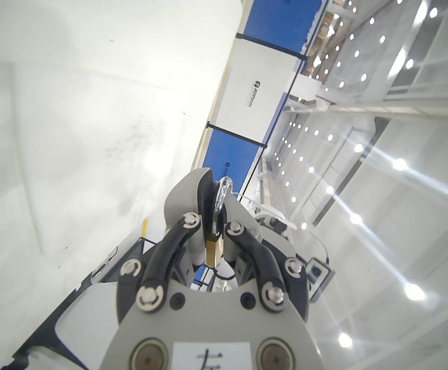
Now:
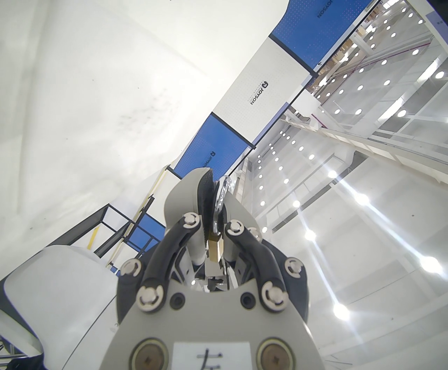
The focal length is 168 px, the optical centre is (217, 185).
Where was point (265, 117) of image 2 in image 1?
[267, 114]
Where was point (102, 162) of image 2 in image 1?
[105, 194]
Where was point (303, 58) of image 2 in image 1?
[287, 46]
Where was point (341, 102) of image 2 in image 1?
[342, 74]
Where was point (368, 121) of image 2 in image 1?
[377, 83]
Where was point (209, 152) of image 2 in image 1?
[223, 164]
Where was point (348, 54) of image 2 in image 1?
[332, 26]
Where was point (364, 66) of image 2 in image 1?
[353, 31]
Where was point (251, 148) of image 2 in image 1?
[263, 147]
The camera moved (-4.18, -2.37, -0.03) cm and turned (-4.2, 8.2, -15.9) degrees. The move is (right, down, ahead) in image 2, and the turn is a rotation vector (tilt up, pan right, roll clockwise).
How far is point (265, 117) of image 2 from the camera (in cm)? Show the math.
Match in image 1: (267, 114)
Lens distortion: small
With the camera's turn undone = (267, 114) rotated by (4.2, -8.2, 15.9) degrees = (262, 116)
Parallax in x = 262 − 265 = -3 px, too small to triangulate
Estimated depth ≈ 295.3 cm
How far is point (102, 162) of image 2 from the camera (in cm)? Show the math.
Match in image 1: (105, 194)
Lens distortion: small
With the camera's turn undone = (105, 194) rotated by (4.2, -8.2, 15.9) degrees = (70, 144)
Parallax in x = 70 − 102 = -32 px
Pixels from centre = 70 − 217 = -147 px
Depth = (focal length × move right − pixels from centre × move ahead) ÷ parallax = (168 × (-4.18) − (-147) × (-0.03)) ÷ (-32) = (-702.24 − 4.41) ÷ (-32) = -706.65 ÷ (-32) = 22.1 cm
